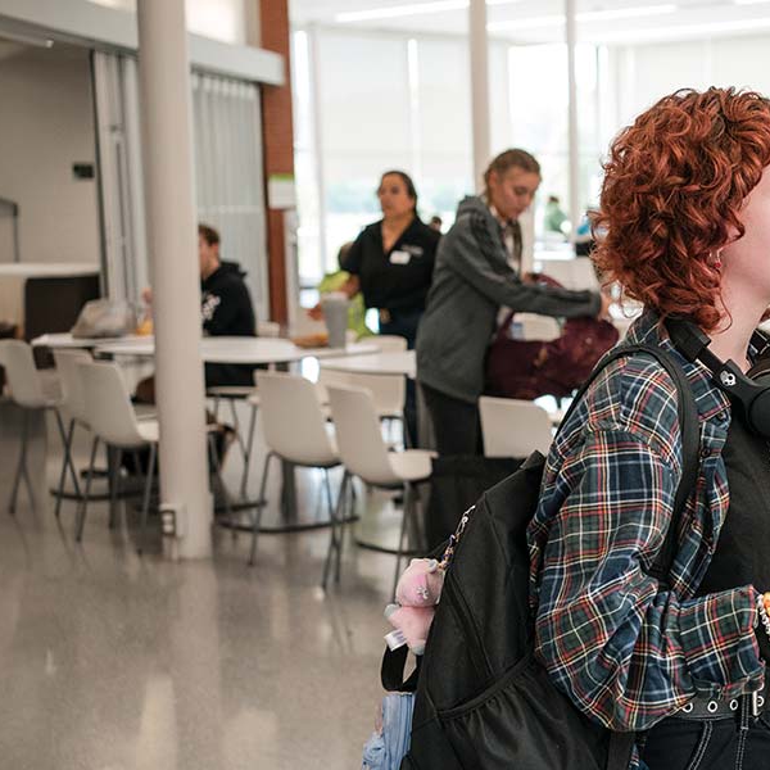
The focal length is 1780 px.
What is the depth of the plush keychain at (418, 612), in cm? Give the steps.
Edge pixels: (428, 558), (403, 647)
Real span ≈ 9.2 cm
Apparent span = sqrt((428 - 403)^2 + (647 - 558)^2) = 92 px
Depth = focal length * real span / apparent span = 1780 * 9.2 / 92 = 178.0 cm
